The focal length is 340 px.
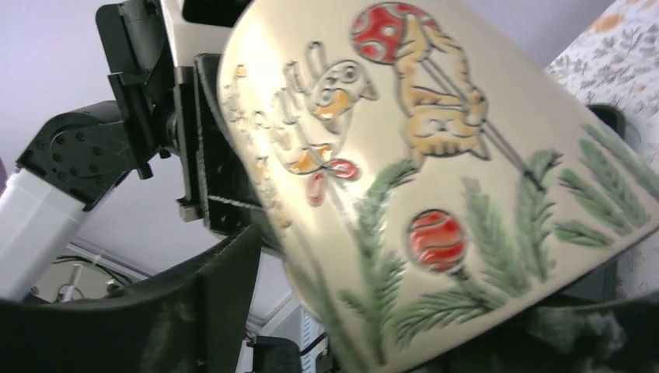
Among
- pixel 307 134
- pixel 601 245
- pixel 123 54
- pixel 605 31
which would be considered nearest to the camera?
pixel 601 245

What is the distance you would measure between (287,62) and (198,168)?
0.411 feet

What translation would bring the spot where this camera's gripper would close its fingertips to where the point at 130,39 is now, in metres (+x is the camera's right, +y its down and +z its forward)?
(-0.139, -0.122, 0.080)

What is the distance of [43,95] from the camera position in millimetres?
558

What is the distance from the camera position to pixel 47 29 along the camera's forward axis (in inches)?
20.28

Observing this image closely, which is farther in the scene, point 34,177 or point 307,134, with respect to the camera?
point 34,177

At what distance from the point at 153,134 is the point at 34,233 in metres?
0.120

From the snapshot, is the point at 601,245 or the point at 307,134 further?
the point at 307,134

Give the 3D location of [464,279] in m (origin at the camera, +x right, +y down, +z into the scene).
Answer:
(0.024, 0.016, 0.062)

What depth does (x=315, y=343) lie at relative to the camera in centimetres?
56.9

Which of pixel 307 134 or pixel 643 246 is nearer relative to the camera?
pixel 307 134

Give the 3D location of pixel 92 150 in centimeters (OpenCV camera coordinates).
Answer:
(-17.1, -2.8, 23.7)

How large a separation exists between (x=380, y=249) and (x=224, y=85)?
0.071 metres

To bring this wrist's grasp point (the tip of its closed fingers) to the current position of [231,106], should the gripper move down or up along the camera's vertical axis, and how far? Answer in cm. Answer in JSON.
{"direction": "up", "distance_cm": 4.3}

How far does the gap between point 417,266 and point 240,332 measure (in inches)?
3.05

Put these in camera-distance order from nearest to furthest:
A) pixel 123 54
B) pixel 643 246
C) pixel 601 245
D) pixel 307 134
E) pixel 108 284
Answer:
pixel 601 245 < pixel 307 134 < pixel 123 54 < pixel 643 246 < pixel 108 284

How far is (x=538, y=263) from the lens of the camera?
61 mm

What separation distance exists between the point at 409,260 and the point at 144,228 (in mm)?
737

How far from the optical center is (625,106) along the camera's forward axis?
14.05 inches

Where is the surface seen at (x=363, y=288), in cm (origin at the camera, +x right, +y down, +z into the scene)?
(0.6, 2.0, 6.7)

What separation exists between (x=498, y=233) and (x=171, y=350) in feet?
0.226

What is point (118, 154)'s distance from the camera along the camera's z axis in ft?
0.783

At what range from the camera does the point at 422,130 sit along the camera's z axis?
0.237ft

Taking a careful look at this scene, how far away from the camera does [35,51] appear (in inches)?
20.83

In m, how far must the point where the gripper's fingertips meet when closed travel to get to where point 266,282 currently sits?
0.650

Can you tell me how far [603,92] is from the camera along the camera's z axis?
38.9 centimetres

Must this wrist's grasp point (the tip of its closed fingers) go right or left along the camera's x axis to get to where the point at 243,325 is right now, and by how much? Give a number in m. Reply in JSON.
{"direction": "left", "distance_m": 0.031}
